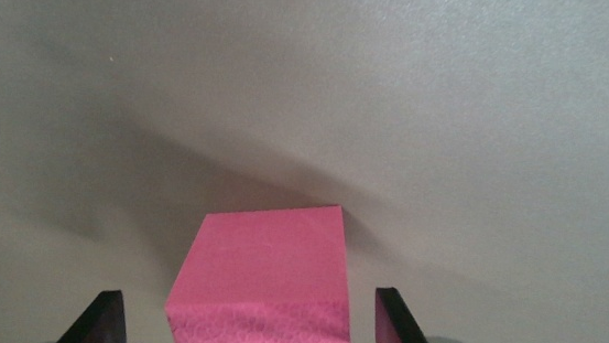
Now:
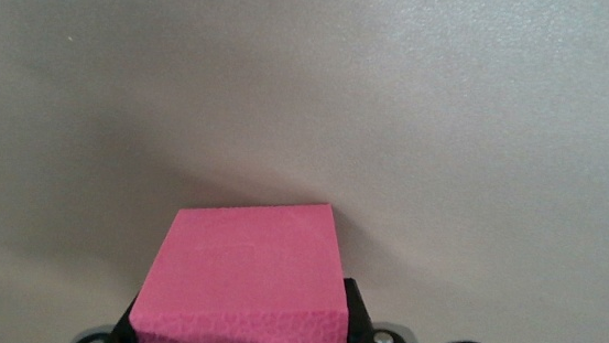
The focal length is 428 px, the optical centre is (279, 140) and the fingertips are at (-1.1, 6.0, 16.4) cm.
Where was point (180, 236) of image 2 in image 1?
[206, 238]
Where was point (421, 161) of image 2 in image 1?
[422, 157]
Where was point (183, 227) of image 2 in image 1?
[209, 230]
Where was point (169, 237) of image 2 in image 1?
[197, 240]
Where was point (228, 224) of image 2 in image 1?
[249, 227]
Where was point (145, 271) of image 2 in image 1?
[175, 266]
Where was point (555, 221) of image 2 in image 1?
[550, 214]
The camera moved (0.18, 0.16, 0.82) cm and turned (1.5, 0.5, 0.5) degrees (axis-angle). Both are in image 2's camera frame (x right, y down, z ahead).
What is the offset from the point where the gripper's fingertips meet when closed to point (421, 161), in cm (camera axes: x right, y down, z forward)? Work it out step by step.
In image 1: (422, 157)
Lens distortion: small
Without the rotation = (422, 157) rotated by (-1.5, -0.5, -0.5) degrees = (418, 167)
Disparity in y = 167 - 161 = 6 px, too small to triangulate
Estimated depth ≈ 15.8 cm
Right of the camera = (x - centre x) · depth / focal length = (421 - 279) · 15.8 / 428 = 5.2 cm
Down from the camera = (y - centre y) · depth / focal length = (161 - 140) · 15.8 / 428 = 0.8 cm
From the fingertips = (right, down, depth) - fingertips = (5.2, 0.8, 15.8) - (-1.1, 6.0, 16.4) = (6.3, -5.2, -0.6) cm
Between the fingers? no
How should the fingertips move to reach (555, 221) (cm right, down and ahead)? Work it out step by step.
In image 1: (550, 214)
Lens distortion: small
Without the rotation = (550, 214) rotated by (-1.5, -0.5, -0.5) degrees = (547, 223)
Disparity in x = 547 - 555 = -8 px, too small to triangulate
Estimated depth ≈ 16.3 cm
Right of the camera ≈ 10.7 cm
Down from the camera ≈ 3.1 cm
From the fingertips = (right, down, depth) - fingertips = (10.7, 3.1, 16.3) - (-1.1, 6.0, 16.4) = (11.8, -2.9, -0.1) cm
Between the fingers? no
